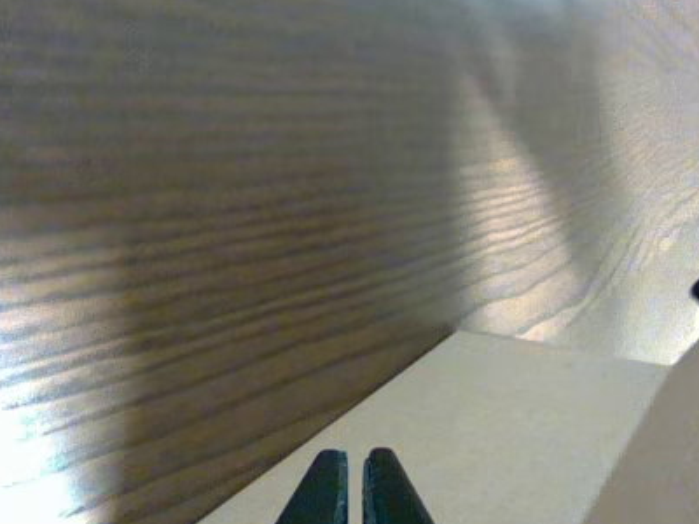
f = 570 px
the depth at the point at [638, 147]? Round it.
Close to 52 cm.

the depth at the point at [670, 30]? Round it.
Close to 57 cm.

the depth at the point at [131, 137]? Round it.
Close to 15 cm.

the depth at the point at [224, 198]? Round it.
Close to 17 cm.

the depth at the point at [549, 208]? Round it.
Close to 37 cm.

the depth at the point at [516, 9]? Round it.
Close to 31 cm.

